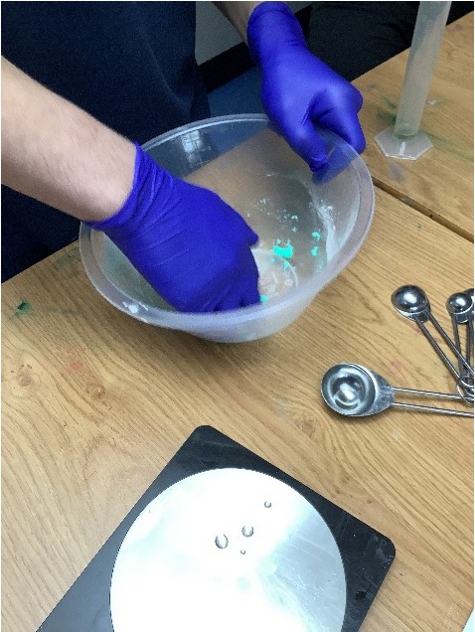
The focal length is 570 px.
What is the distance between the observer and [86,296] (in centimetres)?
61

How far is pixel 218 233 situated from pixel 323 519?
0.92 ft

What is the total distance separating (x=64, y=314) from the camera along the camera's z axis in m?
0.60

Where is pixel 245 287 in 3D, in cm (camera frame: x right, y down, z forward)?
(1, -3, 58)

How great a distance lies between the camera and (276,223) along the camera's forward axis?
687 millimetres

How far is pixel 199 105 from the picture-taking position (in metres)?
0.84

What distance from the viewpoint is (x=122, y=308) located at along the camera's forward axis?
19.4 inches

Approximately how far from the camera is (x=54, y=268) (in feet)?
2.06

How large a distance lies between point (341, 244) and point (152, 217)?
0.18 m

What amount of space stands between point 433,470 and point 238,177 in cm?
40

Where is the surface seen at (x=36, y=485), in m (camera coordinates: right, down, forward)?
(-0.17, 0.15, 0.49)

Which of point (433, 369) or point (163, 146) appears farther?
point (163, 146)

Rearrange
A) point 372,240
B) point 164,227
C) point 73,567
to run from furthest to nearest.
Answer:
point 372,240, point 164,227, point 73,567

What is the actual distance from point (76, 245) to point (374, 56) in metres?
0.88

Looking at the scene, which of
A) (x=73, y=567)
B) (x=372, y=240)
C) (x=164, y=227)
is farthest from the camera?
(x=372, y=240)

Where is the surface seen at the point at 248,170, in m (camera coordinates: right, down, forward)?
(0.01, -0.18, 0.69)

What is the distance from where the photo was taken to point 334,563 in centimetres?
44

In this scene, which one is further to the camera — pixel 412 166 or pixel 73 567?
pixel 412 166

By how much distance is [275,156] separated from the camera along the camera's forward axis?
2.21 ft

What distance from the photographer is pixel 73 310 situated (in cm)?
60

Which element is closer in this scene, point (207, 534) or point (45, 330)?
point (207, 534)

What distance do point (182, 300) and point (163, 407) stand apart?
104 millimetres

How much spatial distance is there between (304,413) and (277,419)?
0.08ft
